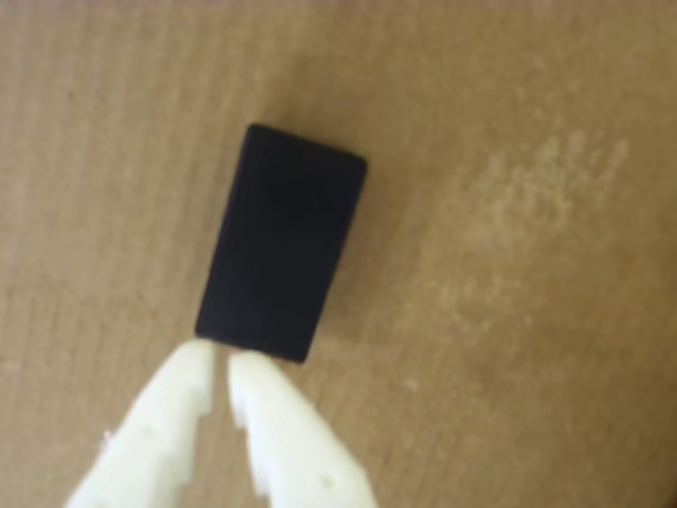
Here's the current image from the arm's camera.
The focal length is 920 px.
Input: Find the block. Give the pixel, then the depth in cm.
Output: x=280, y=258, 15 centimetres
Input: How far is the point at x=88, y=403 from the point at x=639, y=327? No need to be exact.
Output: 11 centimetres
